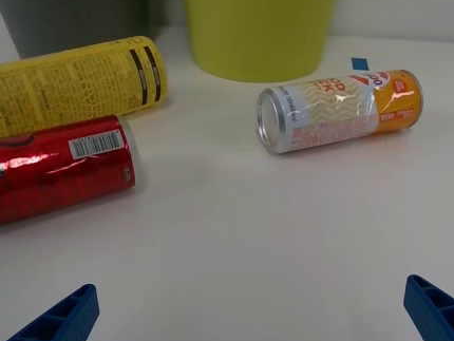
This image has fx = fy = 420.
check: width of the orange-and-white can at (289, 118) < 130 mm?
yes
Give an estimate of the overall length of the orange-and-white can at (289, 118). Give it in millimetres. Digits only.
139
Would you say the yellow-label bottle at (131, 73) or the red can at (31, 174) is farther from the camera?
yellow-label bottle
